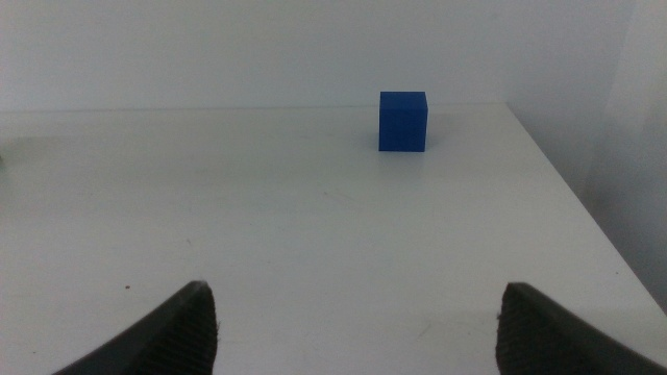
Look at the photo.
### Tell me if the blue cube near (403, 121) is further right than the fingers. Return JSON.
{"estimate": true}

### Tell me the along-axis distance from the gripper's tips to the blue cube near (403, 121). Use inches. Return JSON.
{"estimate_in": 15.4}

